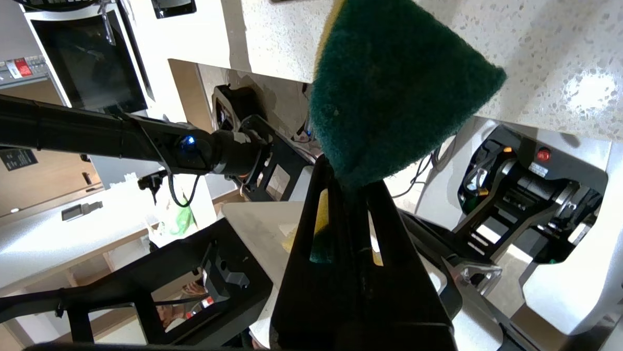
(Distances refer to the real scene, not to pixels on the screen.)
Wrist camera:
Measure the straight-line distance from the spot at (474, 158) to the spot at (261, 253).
It comes to 87.7 cm.
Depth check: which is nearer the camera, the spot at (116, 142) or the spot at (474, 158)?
The spot at (116, 142), I think.
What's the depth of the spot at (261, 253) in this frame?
Maybe 29.8 cm.
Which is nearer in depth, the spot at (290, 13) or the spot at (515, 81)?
The nearer one is the spot at (515, 81).
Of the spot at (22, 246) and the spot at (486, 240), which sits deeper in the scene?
The spot at (22, 246) is deeper.
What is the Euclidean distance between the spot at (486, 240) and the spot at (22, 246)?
The distance is about 342.9 cm.
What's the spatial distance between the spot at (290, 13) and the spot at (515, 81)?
Somewhere around 29.0 cm.
